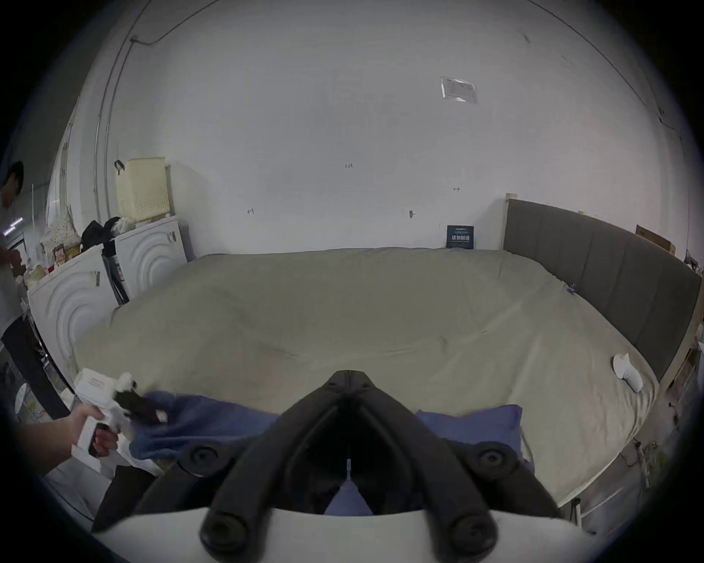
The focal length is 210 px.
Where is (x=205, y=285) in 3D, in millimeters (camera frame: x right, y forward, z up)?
(-629, 751, -16)

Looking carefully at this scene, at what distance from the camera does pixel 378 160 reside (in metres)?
1.004

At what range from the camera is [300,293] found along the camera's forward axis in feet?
2.185

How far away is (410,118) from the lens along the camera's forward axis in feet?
2.881

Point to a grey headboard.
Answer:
(594, 273)

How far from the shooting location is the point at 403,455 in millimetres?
46

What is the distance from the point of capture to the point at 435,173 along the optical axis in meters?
0.997

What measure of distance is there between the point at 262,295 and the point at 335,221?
2.200 feet

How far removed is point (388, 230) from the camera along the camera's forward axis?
3.797ft

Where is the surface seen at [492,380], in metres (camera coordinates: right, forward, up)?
(0.265, 0.306, -0.186)

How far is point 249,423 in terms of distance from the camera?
0.237 m

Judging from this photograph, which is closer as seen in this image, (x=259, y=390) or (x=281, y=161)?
(x=259, y=390)

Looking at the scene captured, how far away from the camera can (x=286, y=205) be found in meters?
1.147

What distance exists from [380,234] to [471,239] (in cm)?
56.8

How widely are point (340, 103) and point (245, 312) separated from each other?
45.23 inches

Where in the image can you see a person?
[7, 297]

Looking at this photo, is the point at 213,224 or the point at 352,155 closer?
the point at 352,155

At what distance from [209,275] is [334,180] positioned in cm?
82.3

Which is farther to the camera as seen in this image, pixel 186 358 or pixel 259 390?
pixel 186 358
